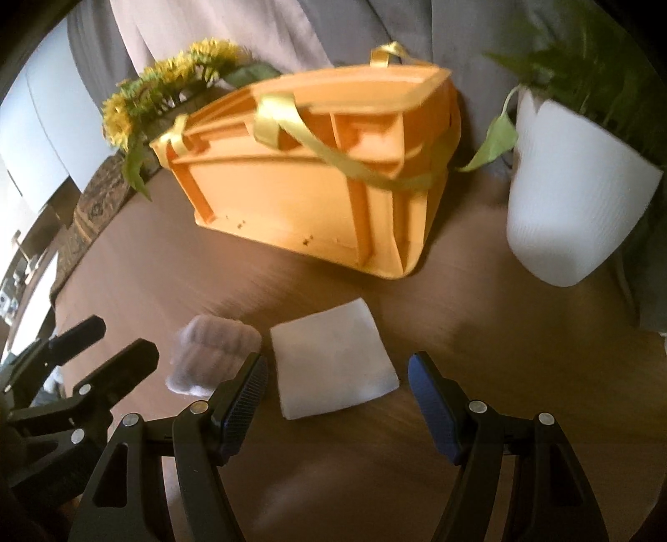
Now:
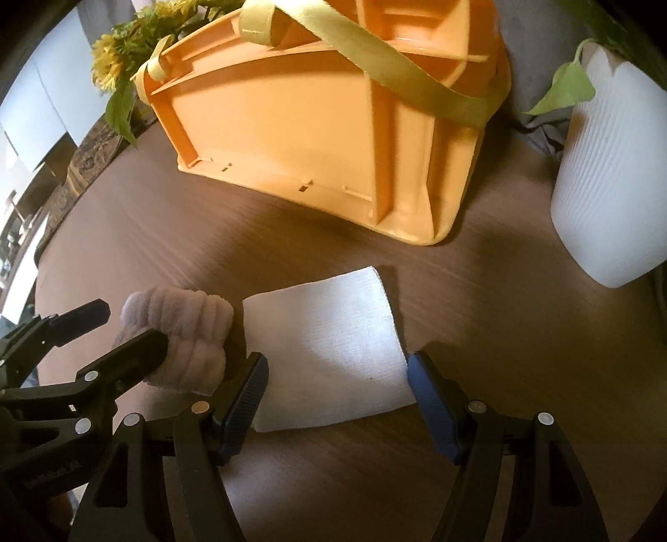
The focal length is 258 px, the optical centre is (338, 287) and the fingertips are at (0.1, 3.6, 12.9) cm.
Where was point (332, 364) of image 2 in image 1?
[336, 368]
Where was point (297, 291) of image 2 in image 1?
[308, 319]
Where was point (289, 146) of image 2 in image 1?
[292, 211]
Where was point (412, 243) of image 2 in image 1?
[388, 278]
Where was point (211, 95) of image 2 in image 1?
[226, 169]
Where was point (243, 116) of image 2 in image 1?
[255, 188]
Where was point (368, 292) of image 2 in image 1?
[360, 316]
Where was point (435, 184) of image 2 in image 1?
[403, 231]
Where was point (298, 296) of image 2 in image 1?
[309, 322]
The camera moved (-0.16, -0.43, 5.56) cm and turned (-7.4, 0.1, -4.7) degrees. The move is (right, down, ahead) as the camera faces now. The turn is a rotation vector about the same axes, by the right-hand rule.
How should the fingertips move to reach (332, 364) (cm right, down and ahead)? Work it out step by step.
Match in image 1: (336, 368)
Lens distortion: small
Without the rotation = (336, 368) rotated by (7.4, -0.1, 4.7) degrees = (331, 332)
Shift in y = 332 - 364 = -32 px
Pixels from centre = 332 - 287 = 45 px
Depth = (focal length * move down - pixels from centre * move ahead) / shift = (258 * (-0.43) - 45 * 5.56) / (-32) = (-110.94 - 250.2) / (-32) = -361.14 / (-32) = 11.3 cm
Right of the camera = (x - centre x) * depth / focal length = (332 - 338) * 11.3 / 258 = -0.3 cm
Down from the camera = (y - centre y) * depth / focal length = (364 - 287) * 11.3 / 258 = 3.4 cm
From the fingertips = (right, down, depth) - fingertips = (-0.3, 3.4, 11.3) - (0.1, 3.6, 12.9) = (-0.4, -0.2, -1.6) cm
Would closing now pinch that exact spot? yes
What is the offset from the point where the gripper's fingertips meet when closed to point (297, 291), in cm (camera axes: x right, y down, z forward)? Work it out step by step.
Match in image 1: (308, 319)
Lens distortion: small
Without the rotation = (308, 319) rotated by (7.4, -0.1, 4.7) degrees = (307, 283)
Shift in x = 307 - 297 = 10 px
Pixels from centre = 307 - 338 = -31 px
Depth = (focal length * move right - pixels from centre * move ahead) / shift = (258 * (-0.16) - (-31) * 5.56) / 10 = (-41.28 - (-172.36)) / 10 = 131.08 / 10 = 13.1 cm
Right of the camera = (x - centre x) * depth / focal length = (297 - 338) * 13.1 / 258 = -2.1 cm
Down from the camera = (y - centre y) * depth / focal length = (291 - 287) * 13.1 / 258 = 0.2 cm
From the fingertips = (right, down, depth) - fingertips = (-2.1, 0.2, 13.1) - (0.1, 3.6, 12.9) = (-2.2, -3.4, 0.2) cm
Would closing now pinch that exact spot? no
